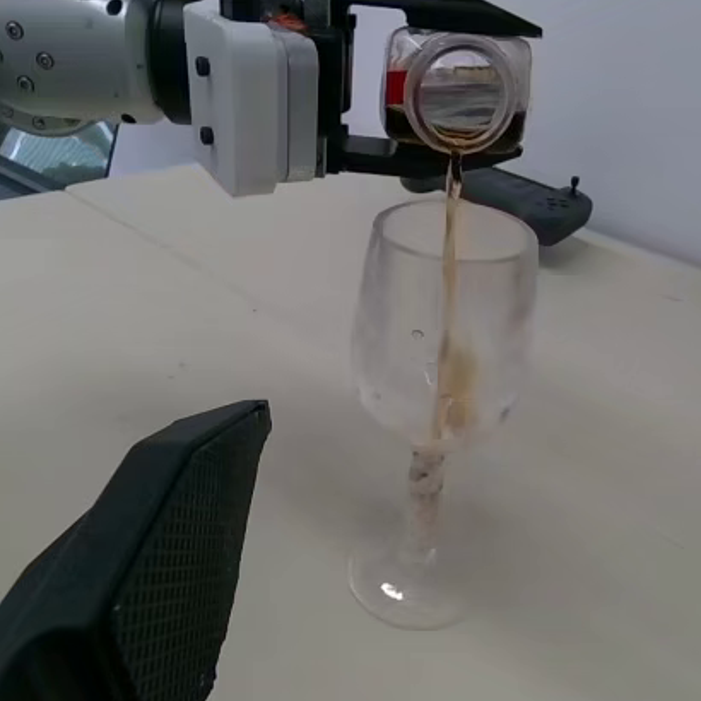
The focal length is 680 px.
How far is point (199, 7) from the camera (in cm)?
20.1
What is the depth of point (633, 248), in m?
0.704
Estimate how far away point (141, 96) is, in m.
0.238
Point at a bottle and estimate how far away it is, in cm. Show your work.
Pixel: (455, 96)
Edges: (383, 86), (528, 100)
Apparent size = sqrt((528 - 383)^2 + (100 - 86)^2) = 146 px
Actual size ≈ 5.2 cm
Distance from the camera = focal length * actual size / apparent size = 680 * 5.2 / 146 = 24.2 cm
